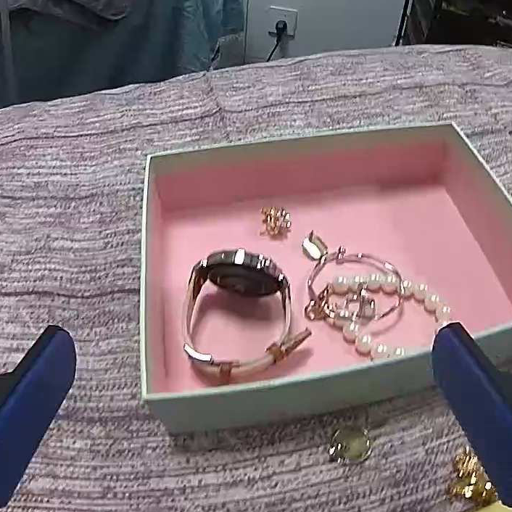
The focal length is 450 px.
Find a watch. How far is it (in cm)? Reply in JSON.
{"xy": [242, 273], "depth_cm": 21.2}
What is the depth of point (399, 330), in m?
0.217
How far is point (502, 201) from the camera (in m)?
0.220
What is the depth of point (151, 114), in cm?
37.1
